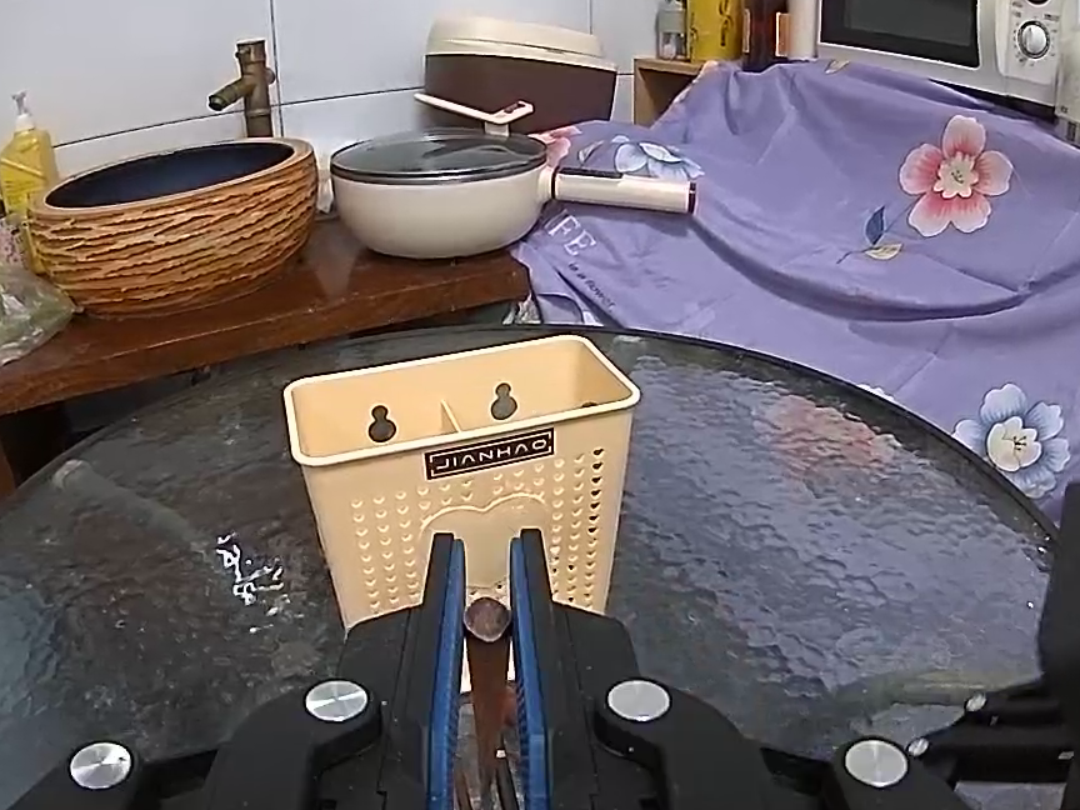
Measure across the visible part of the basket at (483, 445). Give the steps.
Physical size: about 13.4 cm
Edge pixels: (307, 490), (626, 469)
Size in the image = sqrt((626 - 307)^2 + (490 - 469)^2) = 320 px
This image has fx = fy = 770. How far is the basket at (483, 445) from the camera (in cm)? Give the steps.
Distance = focal length * physical size / size in the image = 770 * 13.4 / 320 = 32.2 cm
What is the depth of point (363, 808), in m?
0.063
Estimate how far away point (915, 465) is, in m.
0.517
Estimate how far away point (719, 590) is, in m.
0.421
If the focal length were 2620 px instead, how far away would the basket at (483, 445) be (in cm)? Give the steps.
Distance = focal length * physical size / size in the image = 2620 * 13.4 / 320 = 109.7 cm
